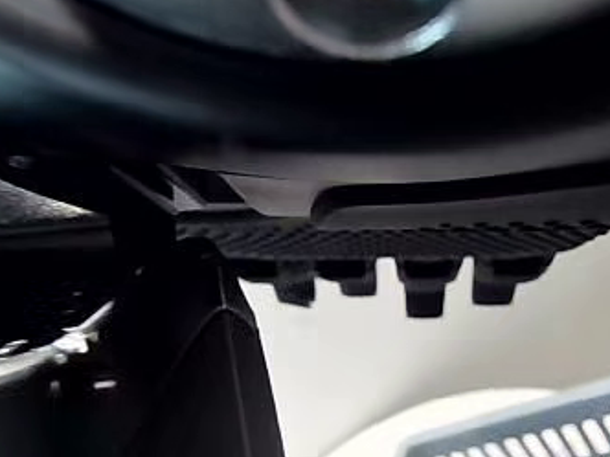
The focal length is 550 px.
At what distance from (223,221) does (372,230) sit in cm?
2.0

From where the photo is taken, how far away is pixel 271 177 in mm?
63

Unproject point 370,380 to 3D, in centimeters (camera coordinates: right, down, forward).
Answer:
(8.5, 19.8, 70.0)

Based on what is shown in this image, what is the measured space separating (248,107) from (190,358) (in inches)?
1.10

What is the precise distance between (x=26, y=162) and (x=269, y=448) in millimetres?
45

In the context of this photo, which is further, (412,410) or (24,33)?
(412,410)

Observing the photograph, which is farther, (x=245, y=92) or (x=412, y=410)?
(x=412, y=410)

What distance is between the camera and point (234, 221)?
75mm

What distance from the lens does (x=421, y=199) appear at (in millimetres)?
69

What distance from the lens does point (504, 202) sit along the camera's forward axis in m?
0.070

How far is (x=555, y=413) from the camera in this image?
398 mm

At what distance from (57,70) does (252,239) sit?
33mm

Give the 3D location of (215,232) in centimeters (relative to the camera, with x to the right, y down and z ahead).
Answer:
(-1.2, 0.1, 7.7)

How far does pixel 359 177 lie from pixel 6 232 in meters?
0.039

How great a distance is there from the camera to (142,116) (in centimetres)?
5.7

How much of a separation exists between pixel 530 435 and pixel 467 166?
17.79 inches

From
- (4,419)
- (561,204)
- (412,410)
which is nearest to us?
(4,419)

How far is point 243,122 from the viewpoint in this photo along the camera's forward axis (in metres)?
0.057

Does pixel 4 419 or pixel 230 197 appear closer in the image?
pixel 4 419

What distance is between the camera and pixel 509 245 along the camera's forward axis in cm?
8.1

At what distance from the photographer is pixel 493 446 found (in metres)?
0.460

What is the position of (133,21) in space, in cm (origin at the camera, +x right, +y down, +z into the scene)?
(-1.5, -1.7, 5.2)

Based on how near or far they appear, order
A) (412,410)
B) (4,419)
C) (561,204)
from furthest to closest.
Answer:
(412,410) → (561,204) → (4,419)
